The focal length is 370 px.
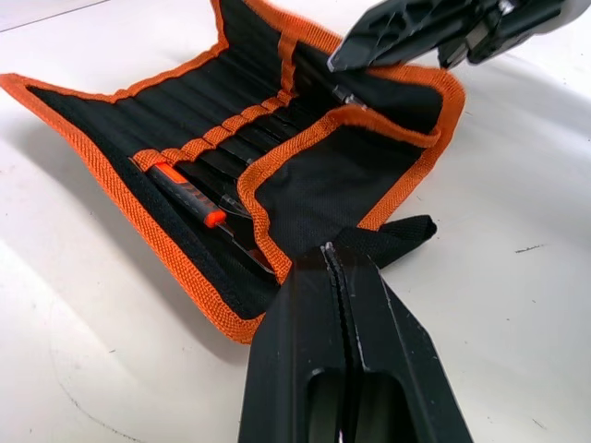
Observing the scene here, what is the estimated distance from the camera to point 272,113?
203mm

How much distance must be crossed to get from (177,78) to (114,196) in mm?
108

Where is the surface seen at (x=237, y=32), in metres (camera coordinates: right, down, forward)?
(-0.036, -0.117, 0.225)

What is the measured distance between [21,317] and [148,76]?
152 millimetres

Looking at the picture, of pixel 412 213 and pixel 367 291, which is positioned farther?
pixel 412 213

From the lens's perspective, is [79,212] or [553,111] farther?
[553,111]

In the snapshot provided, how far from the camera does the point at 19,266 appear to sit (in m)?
0.135

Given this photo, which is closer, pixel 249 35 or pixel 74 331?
pixel 74 331

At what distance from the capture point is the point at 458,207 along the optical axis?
7.05 inches

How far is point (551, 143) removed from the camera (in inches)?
9.09

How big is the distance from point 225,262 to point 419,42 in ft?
0.457

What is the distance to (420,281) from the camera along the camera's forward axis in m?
0.149

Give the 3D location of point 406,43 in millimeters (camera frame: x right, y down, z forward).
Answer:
(54, -85, 174)

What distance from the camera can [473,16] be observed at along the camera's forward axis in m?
0.173

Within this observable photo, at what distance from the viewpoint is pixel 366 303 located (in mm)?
68

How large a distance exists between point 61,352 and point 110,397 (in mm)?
23

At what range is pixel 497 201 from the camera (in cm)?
18.7
